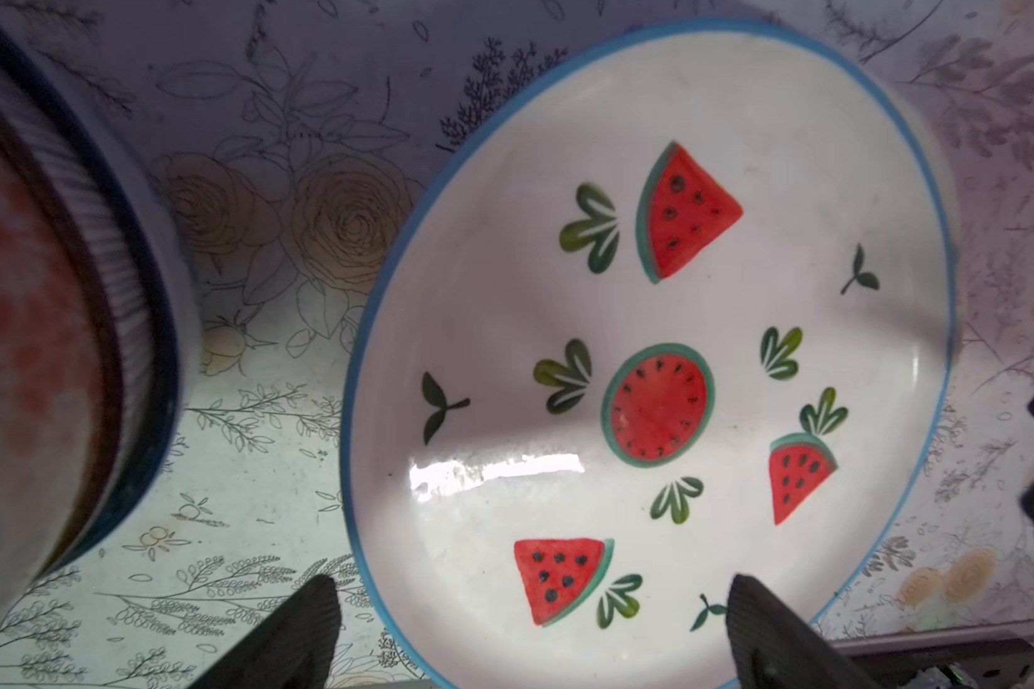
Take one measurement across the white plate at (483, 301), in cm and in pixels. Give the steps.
Real span ≈ 19.6 cm
Opposite edges: (447, 686), (847, 63)
Apparent span = √((847 − 447)² + (686 − 63)²) = 740 px
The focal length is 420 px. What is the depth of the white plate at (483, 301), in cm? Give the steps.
Depth = focal length × real span ÷ apparent span = 420 × 19.6 ÷ 740 = 11.1 cm
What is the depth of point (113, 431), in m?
0.07
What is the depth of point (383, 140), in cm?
12.7
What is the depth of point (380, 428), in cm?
9.9
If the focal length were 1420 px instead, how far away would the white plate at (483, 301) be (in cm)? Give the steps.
Depth = focal length × real span ÷ apparent span = 1420 × 19.6 ÷ 740 = 37.6 cm
